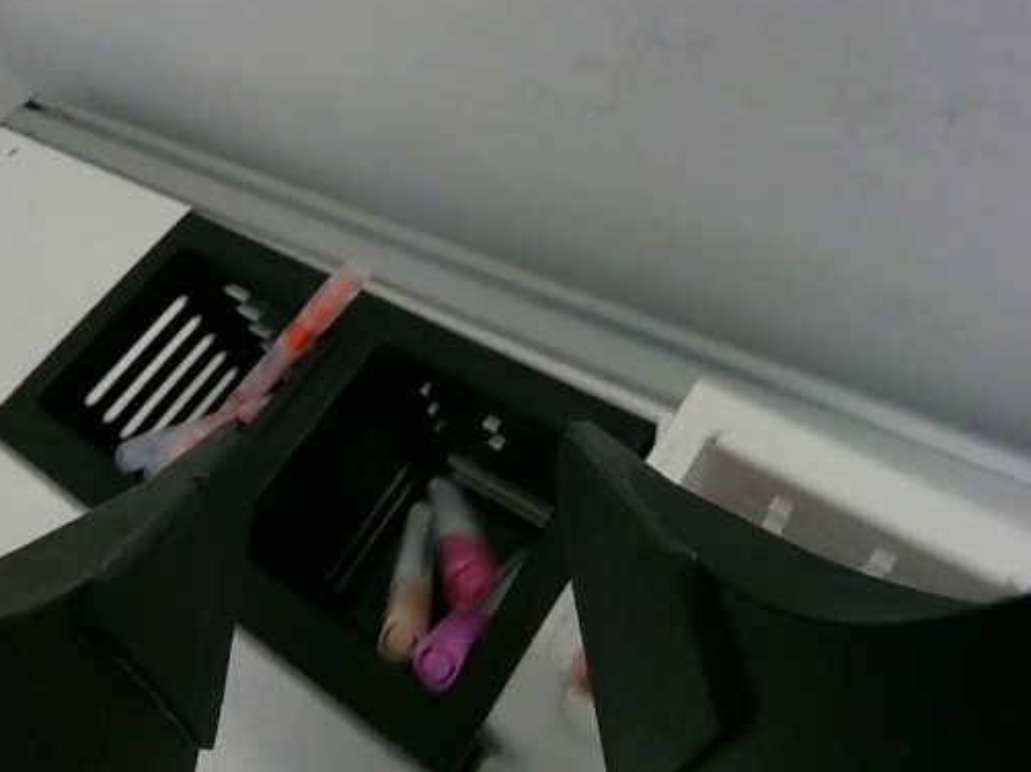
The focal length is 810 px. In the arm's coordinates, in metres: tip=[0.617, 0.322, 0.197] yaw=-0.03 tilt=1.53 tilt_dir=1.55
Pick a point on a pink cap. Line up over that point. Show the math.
Pink cap: pixel (440, 653)
Going straight down, the gripper lands at: (468, 596)
Error right in the picture ≈ -0.006 m
Error up in the picture ≈ -0.017 m
Picture right, in the arm's axes = (cos(yaw), sin(yaw)) = (cos(-0.03), sin(-0.03)) = (1.000, -0.030)
Picture up, in the arm's axes = (-sin(yaw), cos(yaw)) = (0.030, 1.000)
Move = error right * picture right + error up * picture up = -0.006 * (1.000, -0.030) + (-0.017) * (0.030, 1.000) = (-0.007, -0.017) m
Goal = tip + move = (0.617, 0.322) + (-0.007, -0.017) = (0.610, 0.305) m
Distance to move = sqrt((-0.007)^2 + (-0.017)^2) = 0.018 m
Lined up before moving (within 0.02 m)? 0.018 < 0.02, so yes
